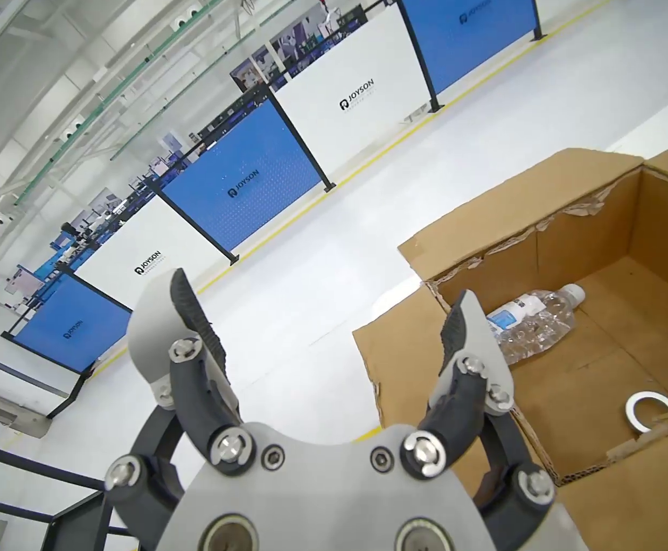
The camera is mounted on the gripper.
Query: For this image, determine the depth of point (x=450, y=64). (Unit: m)
Result: From where the picture was taken, point (x=450, y=64) is about 2.49 meters away.
Query: In this picture, how far from the camera is point (x=428, y=64) (m)?
Result: Point (x=428, y=64) sits 2.47 meters from the camera.
Query: For this image, determine the depth of point (x=521, y=20). (Unit: m)
Result: Looking through the camera, point (x=521, y=20) is about 2.33 meters away.
Query: what depth is point (x=71, y=160) at
(Unit: m)
Result: By my estimate, point (x=71, y=160) is 4.44 meters from the camera.
Query: I need the depth offset of point (x=125, y=364) relative to point (x=385, y=194), please. (Unit: m)
Result: Seen from the camera, point (x=125, y=364) lies further off than point (x=385, y=194) by about 0.50 meters.
Query: So how far away from us is point (x=116, y=20) in this picture (m)?
Result: Point (x=116, y=20) lies at roughly 3.76 meters from the camera.
Query: Let me check the distance from point (x=71, y=160) to point (x=521, y=20). (Unit: m)
Result: Between point (x=71, y=160) and point (x=521, y=20), the distance is 7.14 meters.
